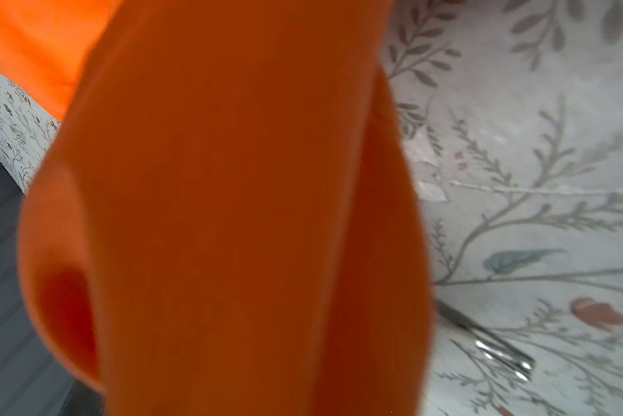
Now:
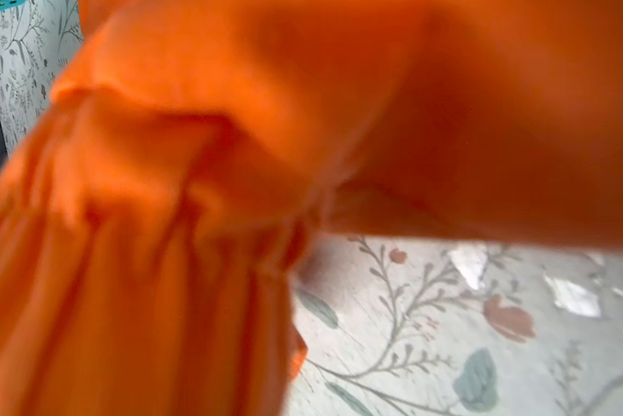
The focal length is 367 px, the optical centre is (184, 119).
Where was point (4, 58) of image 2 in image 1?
out of view
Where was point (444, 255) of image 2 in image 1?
hidden
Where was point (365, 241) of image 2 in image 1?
hidden
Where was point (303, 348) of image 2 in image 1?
hidden
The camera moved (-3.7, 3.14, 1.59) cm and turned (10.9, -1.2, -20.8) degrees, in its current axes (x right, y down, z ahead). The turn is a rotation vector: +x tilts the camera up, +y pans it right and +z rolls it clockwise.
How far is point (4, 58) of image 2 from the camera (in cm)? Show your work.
Same point in image 1: out of view, so can't triangulate
Depth by eye ≈ 60.3 cm
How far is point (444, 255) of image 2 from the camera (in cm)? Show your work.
Same point in image 1: hidden, so can't triangulate
Depth by eye ≈ 13.0 cm
